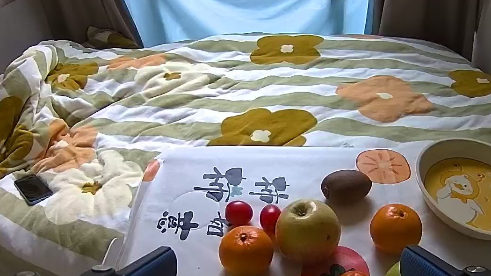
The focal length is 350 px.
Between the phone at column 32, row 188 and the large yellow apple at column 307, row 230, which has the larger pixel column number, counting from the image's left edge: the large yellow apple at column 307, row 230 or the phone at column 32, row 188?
the large yellow apple
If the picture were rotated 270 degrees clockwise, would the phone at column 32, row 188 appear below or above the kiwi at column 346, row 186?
below
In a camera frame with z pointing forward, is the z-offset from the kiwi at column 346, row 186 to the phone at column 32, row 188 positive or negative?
positive
